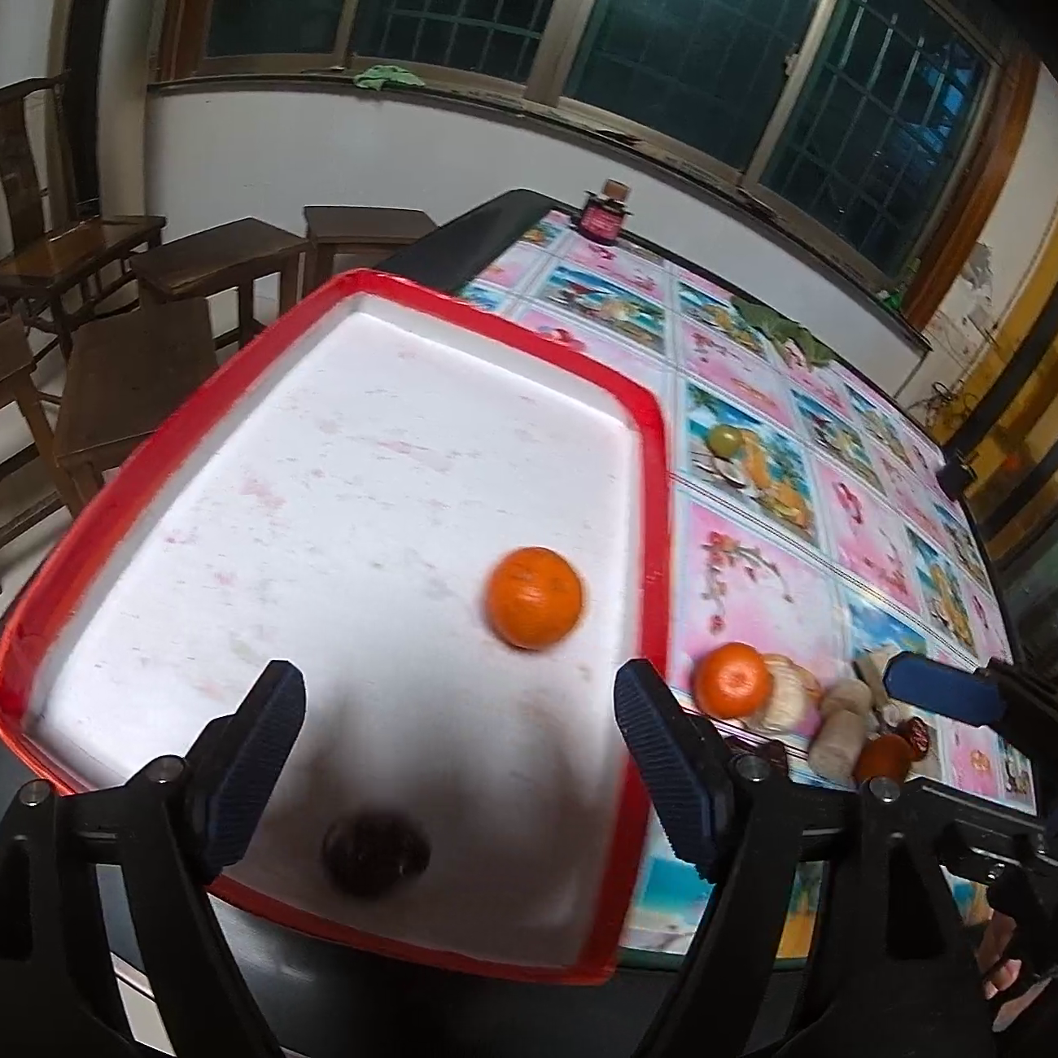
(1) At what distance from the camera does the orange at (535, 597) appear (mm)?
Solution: I'd say 167 mm.
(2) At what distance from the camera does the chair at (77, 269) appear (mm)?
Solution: I'd say 778 mm.
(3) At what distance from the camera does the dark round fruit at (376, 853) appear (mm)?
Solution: I'd say 130 mm.
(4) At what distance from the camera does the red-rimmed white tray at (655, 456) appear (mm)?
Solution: I'd say 259 mm.
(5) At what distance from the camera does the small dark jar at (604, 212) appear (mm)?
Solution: I'd say 538 mm.
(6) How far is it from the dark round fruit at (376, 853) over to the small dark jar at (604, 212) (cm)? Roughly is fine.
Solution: Around 69 cm, point to point.
